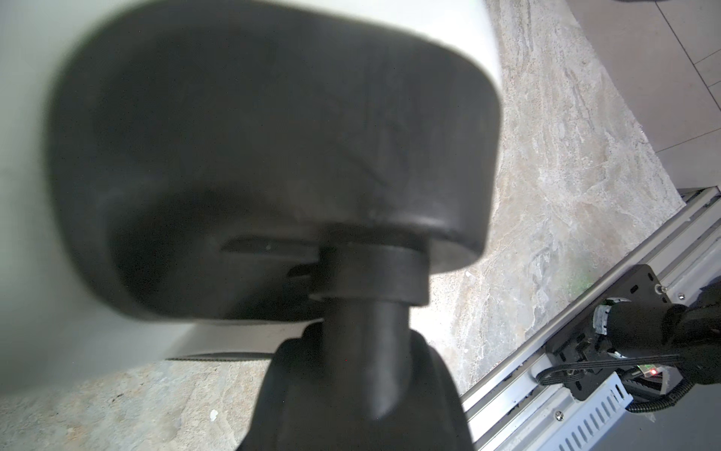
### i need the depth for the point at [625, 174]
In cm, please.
38.4

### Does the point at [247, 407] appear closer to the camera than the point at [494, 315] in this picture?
Yes

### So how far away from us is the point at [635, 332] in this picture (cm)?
29.4

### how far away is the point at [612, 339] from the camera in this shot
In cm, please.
31.2

